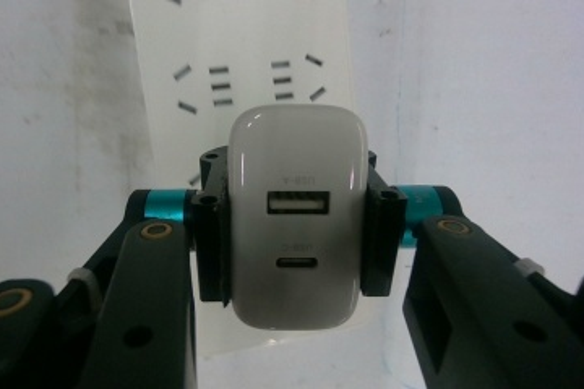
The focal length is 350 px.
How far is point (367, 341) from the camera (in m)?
0.194
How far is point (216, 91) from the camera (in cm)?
14.1
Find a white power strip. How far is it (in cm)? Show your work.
Position in the image: (236, 55)
Opposite edges: (144, 95), (350, 80)
Apparent size = √((350 - 144)² + (95 - 80)²) = 207 px
True size ≈ 8.4 cm
Depth = focal length × true size / apparent size = 350 × 8.4 / 207 = 14.2 cm
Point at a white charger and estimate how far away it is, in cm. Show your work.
Position in the image: (297, 151)
Opposite edges: (232, 217), (362, 217)
Apparent size = 362 - 232 = 130 px
True size ≈ 3.0 cm
Depth = focal length × true size / apparent size = 350 × 3.0 / 130 = 8.1 cm
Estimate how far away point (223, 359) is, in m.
0.183
